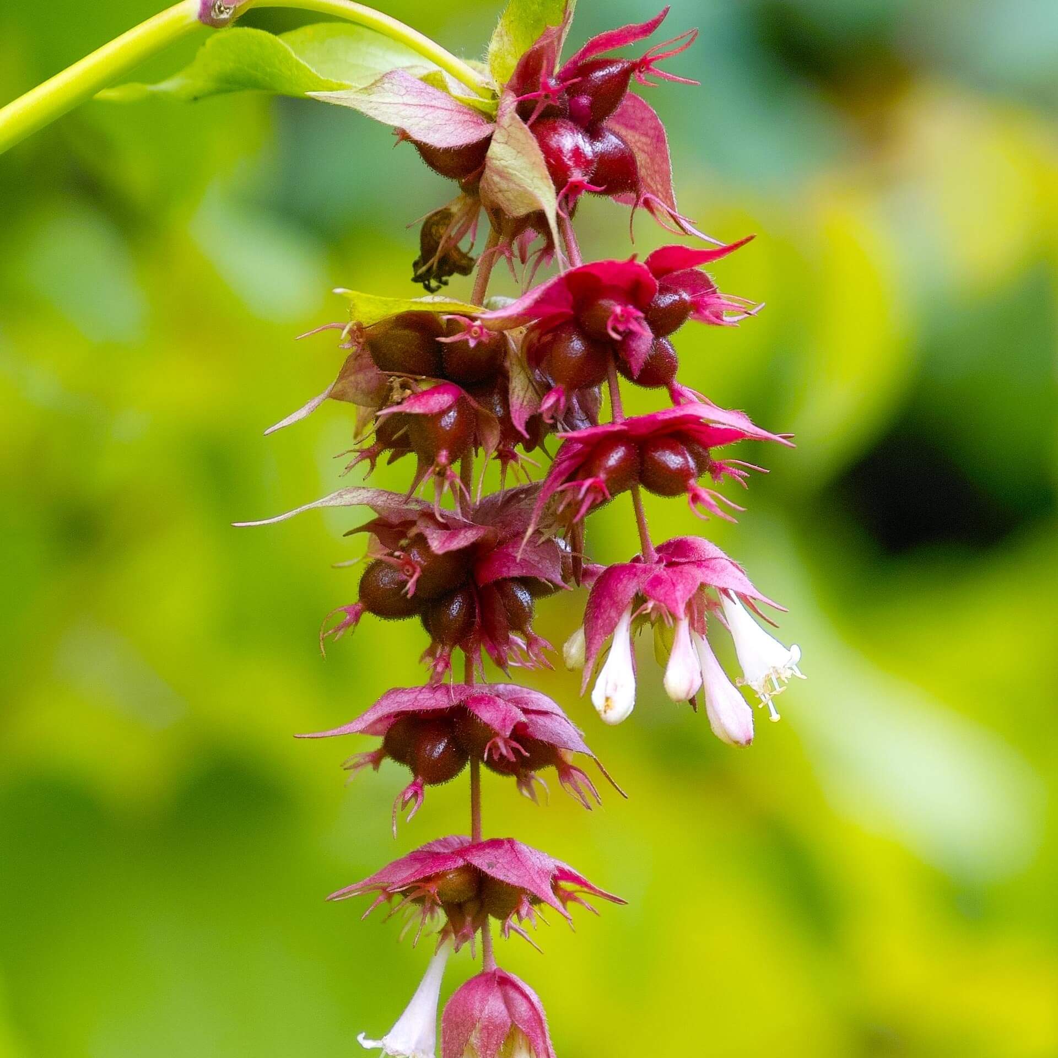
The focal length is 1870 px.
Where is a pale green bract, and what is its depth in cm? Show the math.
Position in the image: (286, 64)
Edge pixels: (102, 92), (432, 64)
Span in the image = √((432 − 102)² + (92 − 64)²) = 331 px
Physical span ≈ 5.5 cm
Depth = focal length × physical span / span in the image = 1870 × 5.5 / 331 = 31.1 cm
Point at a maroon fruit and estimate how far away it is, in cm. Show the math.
Position in the image: (564, 152)
Edge pixels: (548, 118), (582, 188)
Span in the image = √((582 − 548)² + (188 − 118)²) = 78 px
Physical span ≈ 1.1 cm
Depth = focal length × physical span / span in the image = 1870 × 1.1 / 78 = 26.4 cm
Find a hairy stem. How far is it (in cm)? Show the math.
Position in the image: (636, 489)
Edge pixels: (610, 357), (648, 559)
Span in the image = √((648 − 610)² + (559 − 357)²) = 206 px
Physical span ≈ 2.8 cm
Depth = focal length × physical span / span in the image = 1870 × 2.8 / 206 = 25.4 cm
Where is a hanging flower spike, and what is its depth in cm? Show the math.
Position in the image: (473, 734)
Edge pixels: (305, 734), (590, 750)
Span in the image = √((590 − 305)² + (750 − 734)²) = 285 px
Physical span ≈ 4.0 cm
Depth = focal length × physical span / span in the image = 1870 × 4.0 / 285 = 26.2 cm
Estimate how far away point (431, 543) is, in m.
0.26
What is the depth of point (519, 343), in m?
0.26
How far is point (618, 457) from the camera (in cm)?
24.8
